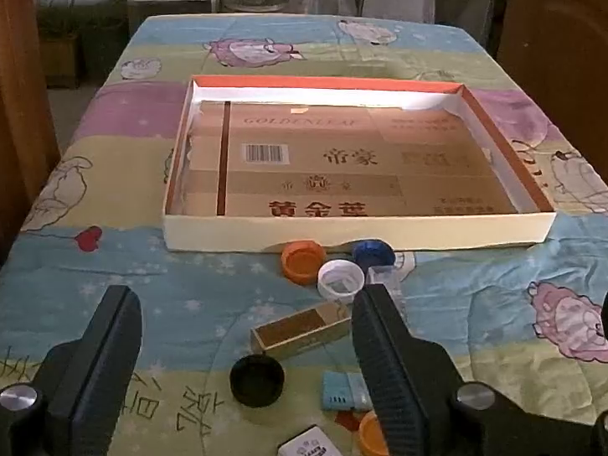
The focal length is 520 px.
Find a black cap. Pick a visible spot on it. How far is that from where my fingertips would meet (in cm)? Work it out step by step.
Where the fingertips would meet: at (247, 298), depth ~ 13.1 cm
Black cap: at (256, 380), depth ~ 26.6 cm
Ahead = object depth - fingertip depth = 26.6 - 13.1 = 13.5 cm
Right of the fingertips ~ 0.5 cm
Down from the fingertips ~ 8.4 cm
Total distance = sqrt(ahead**2 + right**2 + down**2) = sqrt(13.5**2 + 0.5**2 + 8.4**2) = 15.9 cm
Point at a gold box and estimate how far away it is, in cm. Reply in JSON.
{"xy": [301, 328], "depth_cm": 29.1}
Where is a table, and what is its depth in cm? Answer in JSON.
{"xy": [54, 248], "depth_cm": 35.7}
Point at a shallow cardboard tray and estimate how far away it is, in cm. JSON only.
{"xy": [358, 232], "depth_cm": 35.3}
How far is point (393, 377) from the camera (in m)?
0.087
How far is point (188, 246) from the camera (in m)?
0.360
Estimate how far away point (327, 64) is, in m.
0.648
